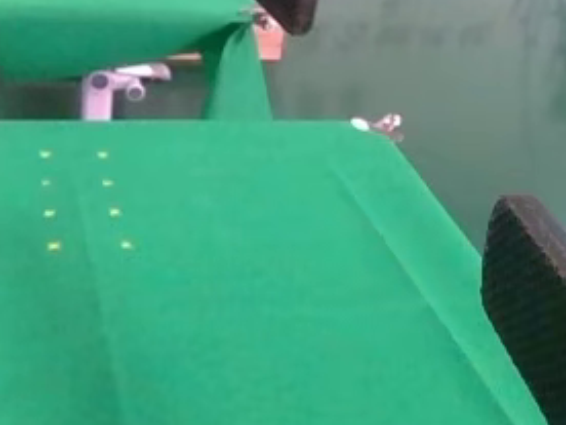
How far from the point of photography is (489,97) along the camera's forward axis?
2.604 metres

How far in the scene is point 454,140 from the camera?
2.378 metres

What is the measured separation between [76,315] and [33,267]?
0.276 ft

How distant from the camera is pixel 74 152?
105.2cm

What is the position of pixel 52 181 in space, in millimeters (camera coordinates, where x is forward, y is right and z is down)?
(997, -264, -35)

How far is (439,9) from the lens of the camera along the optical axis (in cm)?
312.2

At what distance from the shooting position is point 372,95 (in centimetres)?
254.1

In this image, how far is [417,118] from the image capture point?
8.065 feet

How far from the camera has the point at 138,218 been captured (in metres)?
0.954

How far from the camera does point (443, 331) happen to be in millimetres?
862

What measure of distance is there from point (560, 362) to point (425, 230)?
2.852 feet

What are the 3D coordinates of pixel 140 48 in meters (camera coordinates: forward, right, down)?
(1.748, -0.285, -0.327)

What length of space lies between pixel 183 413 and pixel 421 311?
26.4cm

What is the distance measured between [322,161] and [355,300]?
0.844 feet

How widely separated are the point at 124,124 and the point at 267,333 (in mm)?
410

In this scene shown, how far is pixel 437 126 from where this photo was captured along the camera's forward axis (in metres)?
2.440

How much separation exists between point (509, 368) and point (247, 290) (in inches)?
9.65

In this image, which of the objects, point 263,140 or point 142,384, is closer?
point 142,384

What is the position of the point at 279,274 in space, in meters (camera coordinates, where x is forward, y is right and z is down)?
(0.905, -0.006, 0.060)
